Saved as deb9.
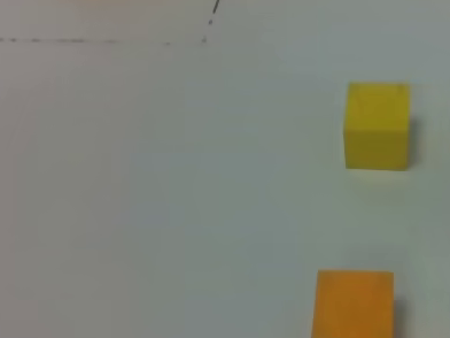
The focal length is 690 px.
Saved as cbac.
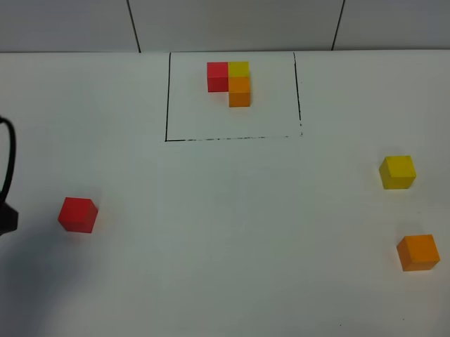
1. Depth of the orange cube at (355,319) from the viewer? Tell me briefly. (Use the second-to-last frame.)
35 centimeters, roughly.
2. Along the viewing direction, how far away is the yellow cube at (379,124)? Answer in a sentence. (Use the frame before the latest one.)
It's 42 centimeters away.
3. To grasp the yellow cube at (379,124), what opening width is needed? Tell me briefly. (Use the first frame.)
4 centimeters wide.
